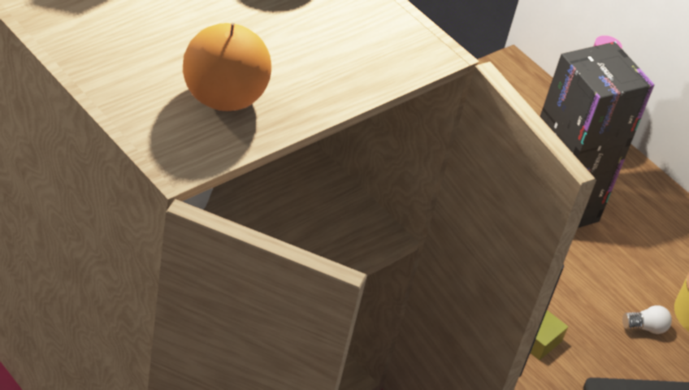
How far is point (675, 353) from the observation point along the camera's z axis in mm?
1495

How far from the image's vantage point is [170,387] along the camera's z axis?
3.535 feet

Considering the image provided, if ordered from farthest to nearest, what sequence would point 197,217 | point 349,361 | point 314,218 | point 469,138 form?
point 349,361 > point 314,218 > point 469,138 > point 197,217

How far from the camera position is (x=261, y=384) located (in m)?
1.04

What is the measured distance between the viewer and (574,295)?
1530 mm

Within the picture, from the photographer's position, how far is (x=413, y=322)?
1.31 meters

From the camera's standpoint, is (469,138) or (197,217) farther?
(469,138)

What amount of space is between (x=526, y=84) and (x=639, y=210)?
0.743ft

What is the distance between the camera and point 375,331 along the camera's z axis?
136.2 centimetres

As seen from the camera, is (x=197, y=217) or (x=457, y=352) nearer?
(x=197, y=217)

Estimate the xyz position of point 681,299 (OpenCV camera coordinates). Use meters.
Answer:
(0.351, 0.109, 1.520)

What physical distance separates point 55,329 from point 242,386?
23.8 centimetres

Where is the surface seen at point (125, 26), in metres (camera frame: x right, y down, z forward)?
(-0.162, -0.125, 1.081)

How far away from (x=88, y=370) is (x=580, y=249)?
61.2 cm

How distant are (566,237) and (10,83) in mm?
432

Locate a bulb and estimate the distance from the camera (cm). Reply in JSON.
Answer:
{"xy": [648, 319], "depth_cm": 149.1}

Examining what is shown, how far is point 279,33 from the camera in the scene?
1104 mm

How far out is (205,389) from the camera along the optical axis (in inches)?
41.88
